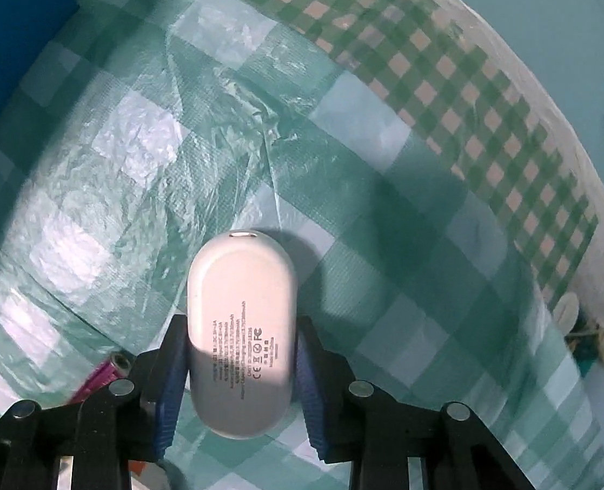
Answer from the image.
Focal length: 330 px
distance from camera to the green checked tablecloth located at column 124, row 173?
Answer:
11.6 centimetres
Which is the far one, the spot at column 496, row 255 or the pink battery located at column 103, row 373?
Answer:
the spot at column 496, row 255
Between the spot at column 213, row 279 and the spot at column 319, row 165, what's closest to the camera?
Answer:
the spot at column 213, row 279
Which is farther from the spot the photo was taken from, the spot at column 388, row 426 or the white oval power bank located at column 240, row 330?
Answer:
the white oval power bank located at column 240, row 330
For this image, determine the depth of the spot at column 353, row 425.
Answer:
7.1 centimetres
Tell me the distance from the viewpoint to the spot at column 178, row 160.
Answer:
11.8 centimetres
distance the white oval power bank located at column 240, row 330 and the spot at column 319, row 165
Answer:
6.6 centimetres
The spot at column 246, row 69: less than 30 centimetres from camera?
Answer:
yes
